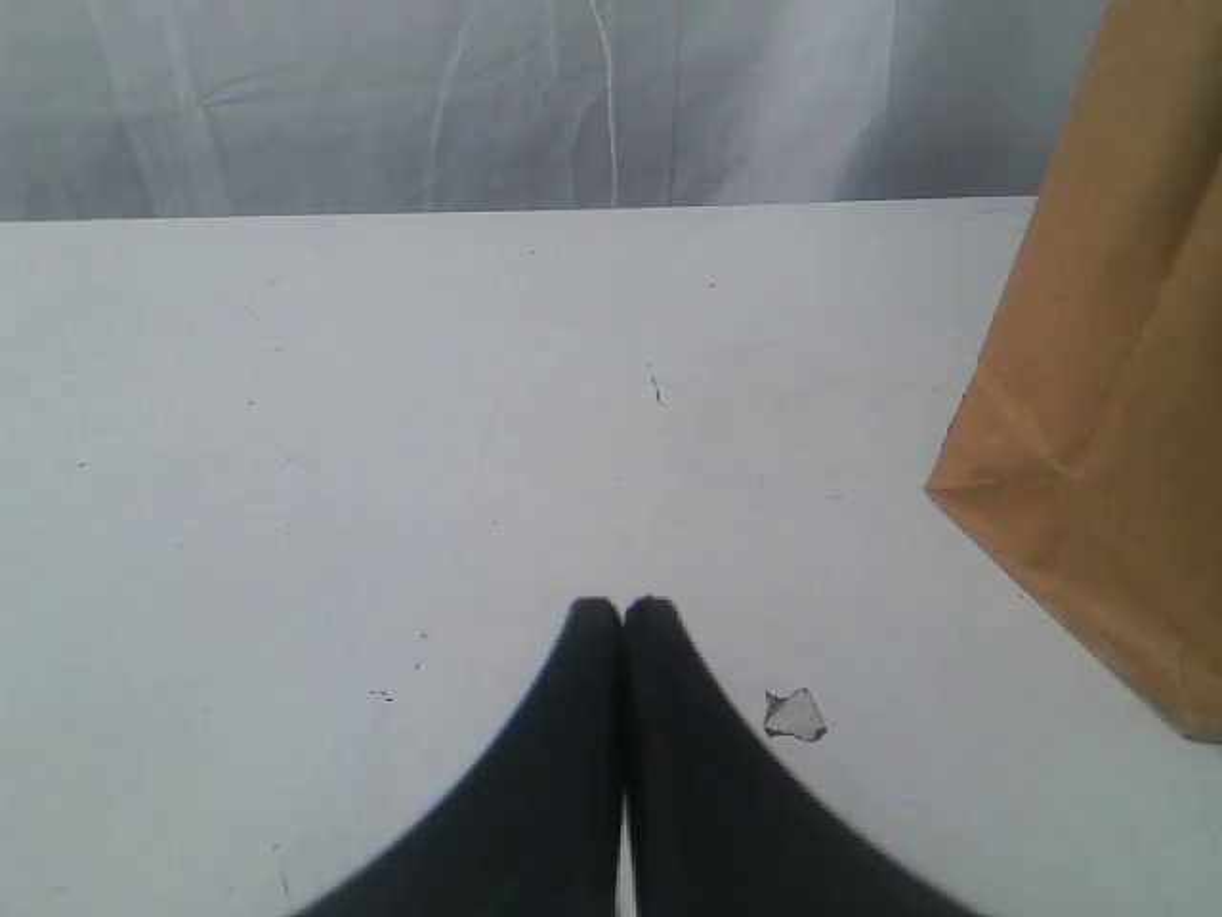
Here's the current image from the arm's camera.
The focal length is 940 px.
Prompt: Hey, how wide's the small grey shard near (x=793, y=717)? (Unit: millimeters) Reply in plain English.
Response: A gripper closing on the small grey shard near (x=793, y=717) needs an opening of about 19 millimeters.

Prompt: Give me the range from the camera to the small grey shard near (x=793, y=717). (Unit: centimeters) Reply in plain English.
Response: From the lens, the small grey shard near (x=793, y=717) is about 31.9 centimeters away.

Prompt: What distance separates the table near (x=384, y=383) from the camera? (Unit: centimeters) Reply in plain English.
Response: Along the camera's viewing axis, the table near (x=384, y=383) is 50.0 centimeters out.

